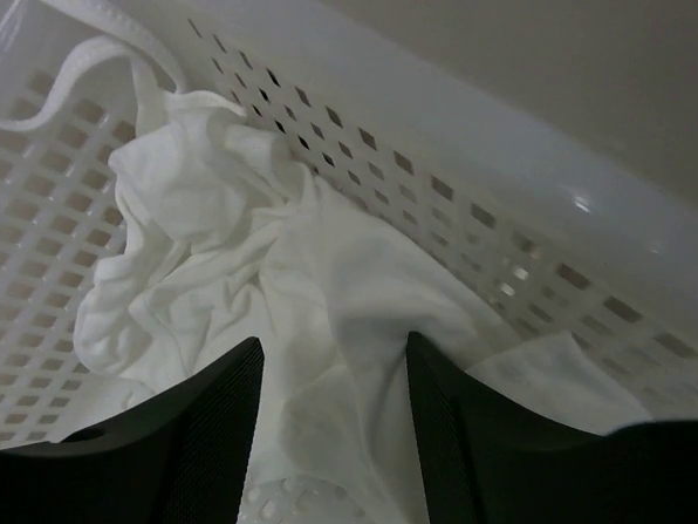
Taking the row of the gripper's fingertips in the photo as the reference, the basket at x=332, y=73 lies above it.
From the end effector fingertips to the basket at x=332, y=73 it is 8.2 cm.
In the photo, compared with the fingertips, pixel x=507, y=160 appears higher.
